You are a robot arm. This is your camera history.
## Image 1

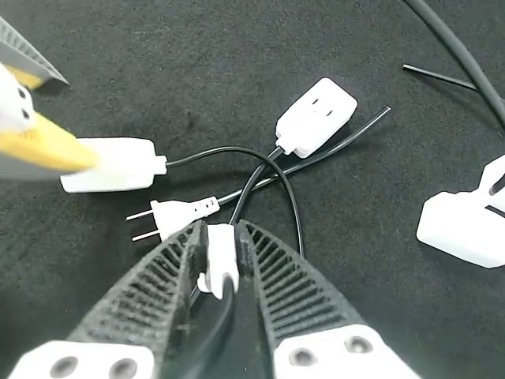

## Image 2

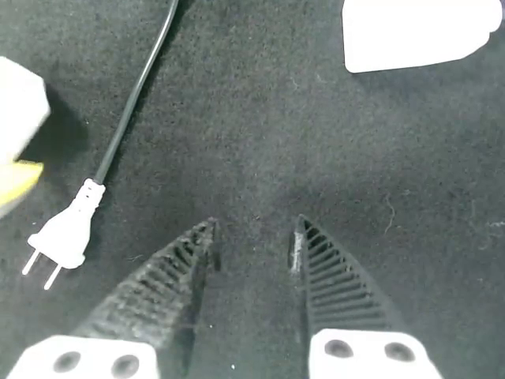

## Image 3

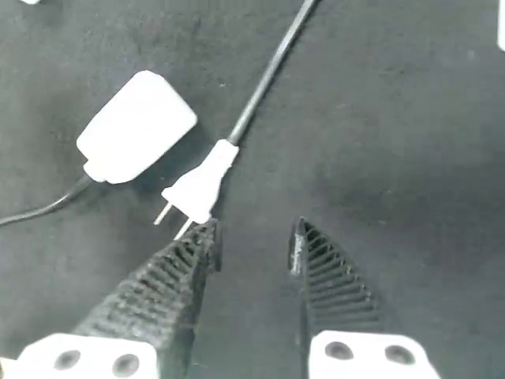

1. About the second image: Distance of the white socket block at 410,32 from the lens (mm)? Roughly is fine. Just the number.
141
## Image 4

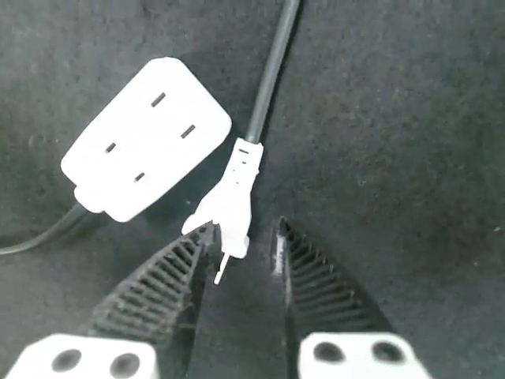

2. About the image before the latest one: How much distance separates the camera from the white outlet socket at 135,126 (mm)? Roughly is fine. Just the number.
157
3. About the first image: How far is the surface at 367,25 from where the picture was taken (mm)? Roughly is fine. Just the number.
281
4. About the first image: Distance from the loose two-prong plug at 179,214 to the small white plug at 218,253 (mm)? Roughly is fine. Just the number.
81
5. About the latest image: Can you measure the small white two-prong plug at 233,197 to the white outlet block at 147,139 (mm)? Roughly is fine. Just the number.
35
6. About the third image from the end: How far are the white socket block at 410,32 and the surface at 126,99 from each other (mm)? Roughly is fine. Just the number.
122
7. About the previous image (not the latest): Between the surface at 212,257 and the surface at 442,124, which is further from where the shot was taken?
surface at 442,124
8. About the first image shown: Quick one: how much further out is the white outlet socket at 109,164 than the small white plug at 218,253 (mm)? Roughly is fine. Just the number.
61
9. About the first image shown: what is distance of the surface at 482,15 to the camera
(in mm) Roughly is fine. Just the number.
295
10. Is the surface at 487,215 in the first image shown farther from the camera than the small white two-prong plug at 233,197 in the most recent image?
yes
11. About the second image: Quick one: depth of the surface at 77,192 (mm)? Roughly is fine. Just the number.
167
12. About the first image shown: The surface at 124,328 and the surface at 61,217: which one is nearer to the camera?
surface at 124,328
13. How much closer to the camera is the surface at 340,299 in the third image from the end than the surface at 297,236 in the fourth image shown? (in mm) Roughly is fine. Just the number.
24
